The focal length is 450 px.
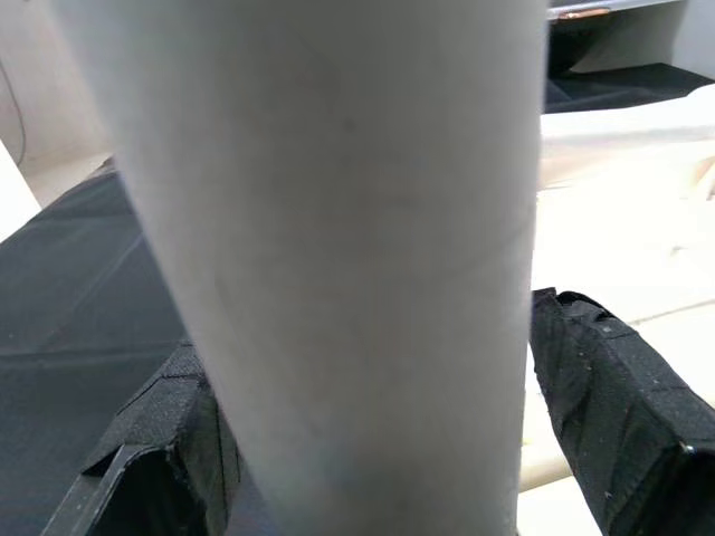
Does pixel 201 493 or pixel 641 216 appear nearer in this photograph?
pixel 201 493

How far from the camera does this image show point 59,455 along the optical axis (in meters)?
0.23

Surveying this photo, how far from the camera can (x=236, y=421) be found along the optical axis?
67mm

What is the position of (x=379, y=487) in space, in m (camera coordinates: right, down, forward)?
(0.003, 0.031, 0.061)

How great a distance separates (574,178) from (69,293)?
1.275ft

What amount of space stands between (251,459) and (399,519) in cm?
2.4

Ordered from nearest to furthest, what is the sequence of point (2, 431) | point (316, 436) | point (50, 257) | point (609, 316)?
point (316, 436), point (609, 316), point (2, 431), point (50, 257)

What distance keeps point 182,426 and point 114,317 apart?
0.31 metres

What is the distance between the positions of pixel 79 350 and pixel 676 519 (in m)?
0.34

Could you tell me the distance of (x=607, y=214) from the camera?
297 millimetres

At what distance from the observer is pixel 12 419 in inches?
10.16

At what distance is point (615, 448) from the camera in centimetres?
6.8

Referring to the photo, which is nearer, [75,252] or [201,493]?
[201,493]

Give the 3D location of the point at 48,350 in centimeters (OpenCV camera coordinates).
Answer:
(-21.1, 6.1, 30.6)

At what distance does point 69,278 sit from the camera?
1.252 ft

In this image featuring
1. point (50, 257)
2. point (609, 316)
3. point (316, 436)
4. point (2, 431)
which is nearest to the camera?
point (316, 436)

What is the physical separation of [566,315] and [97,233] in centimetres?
47.2

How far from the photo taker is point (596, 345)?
2.91 inches

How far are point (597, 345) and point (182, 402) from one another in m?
0.07

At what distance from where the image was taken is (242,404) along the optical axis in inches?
2.47

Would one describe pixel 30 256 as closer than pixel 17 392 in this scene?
No

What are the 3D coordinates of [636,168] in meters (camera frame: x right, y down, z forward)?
(0.179, -0.060, 0.290)

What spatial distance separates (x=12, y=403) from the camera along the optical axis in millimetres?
269
